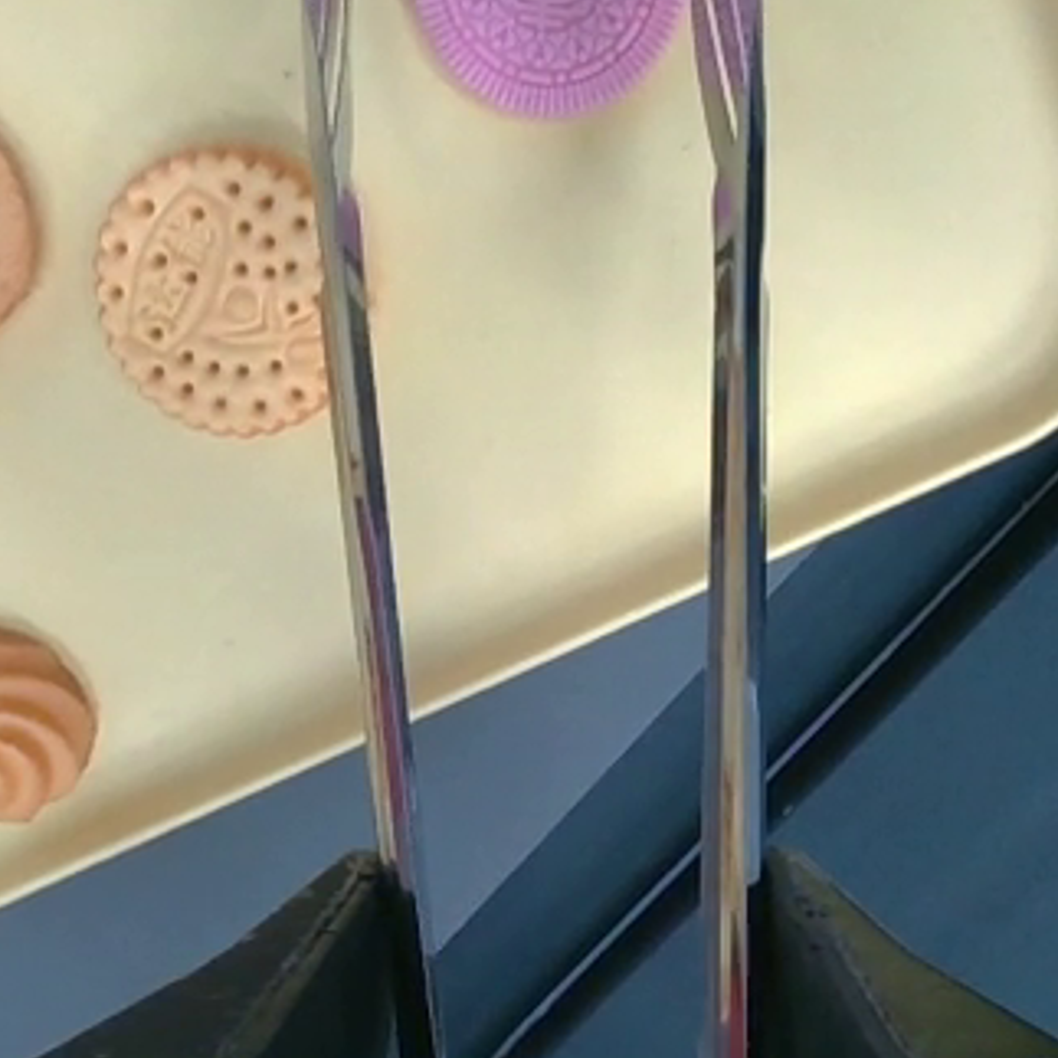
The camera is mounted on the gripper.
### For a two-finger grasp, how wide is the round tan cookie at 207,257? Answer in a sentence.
A gripper closing on the round tan cookie at 207,257 needs an opening of about 3.8 cm.

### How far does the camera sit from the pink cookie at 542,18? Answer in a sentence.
The camera sees the pink cookie at 542,18 at a depth of 20.6 cm.

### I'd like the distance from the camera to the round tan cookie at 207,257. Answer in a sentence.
The estimated depth of the round tan cookie at 207,257 from the camera is 21.7 cm.

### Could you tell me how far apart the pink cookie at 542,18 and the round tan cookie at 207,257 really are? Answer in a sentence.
The segment joining the pink cookie at 542,18 and the round tan cookie at 207,257 has a length of 6.8 cm.

